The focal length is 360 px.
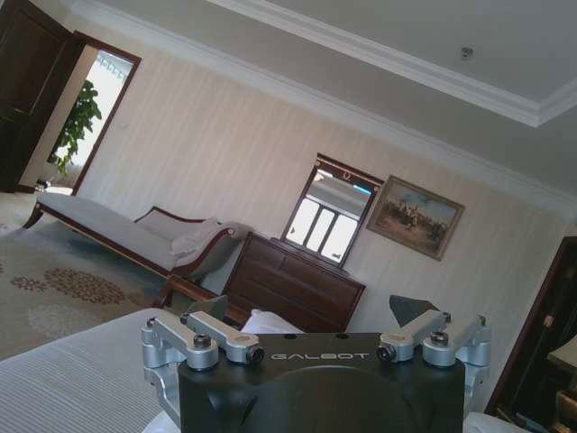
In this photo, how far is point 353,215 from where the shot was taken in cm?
364.6

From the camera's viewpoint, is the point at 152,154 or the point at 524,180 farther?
the point at 152,154

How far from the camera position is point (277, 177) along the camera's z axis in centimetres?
378.6

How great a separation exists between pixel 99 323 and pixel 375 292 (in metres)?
2.477

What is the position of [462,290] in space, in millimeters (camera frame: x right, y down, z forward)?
(1710, 677, 3500)

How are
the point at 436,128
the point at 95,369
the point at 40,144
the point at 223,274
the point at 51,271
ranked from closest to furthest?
the point at 95,369 < the point at 51,271 < the point at 436,128 < the point at 223,274 < the point at 40,144

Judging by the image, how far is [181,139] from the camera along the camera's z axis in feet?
12.882

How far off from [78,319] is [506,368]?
11.869 ft

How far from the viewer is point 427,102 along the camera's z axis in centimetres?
292.8

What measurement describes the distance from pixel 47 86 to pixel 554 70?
4808mm

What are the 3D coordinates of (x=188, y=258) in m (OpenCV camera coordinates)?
(-0.873, 0.320, 3.078)

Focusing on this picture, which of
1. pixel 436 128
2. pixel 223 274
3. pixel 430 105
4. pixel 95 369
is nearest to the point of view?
pixel 95 369

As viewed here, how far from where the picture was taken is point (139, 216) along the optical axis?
12.832ft

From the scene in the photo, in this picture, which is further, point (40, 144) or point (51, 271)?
point (40, 144)

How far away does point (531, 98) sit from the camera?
2526 millimetres

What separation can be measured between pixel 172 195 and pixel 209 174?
18.46 inches

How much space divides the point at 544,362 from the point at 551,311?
45.6 centimetres

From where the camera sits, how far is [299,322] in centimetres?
316.9

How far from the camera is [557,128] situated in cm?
250.5

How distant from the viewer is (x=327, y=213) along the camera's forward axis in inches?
144.76

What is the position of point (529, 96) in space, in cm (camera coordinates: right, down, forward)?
(170.1, -89.0, 250.2)

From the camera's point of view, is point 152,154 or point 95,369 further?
point 152,154

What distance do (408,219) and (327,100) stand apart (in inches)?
58.68
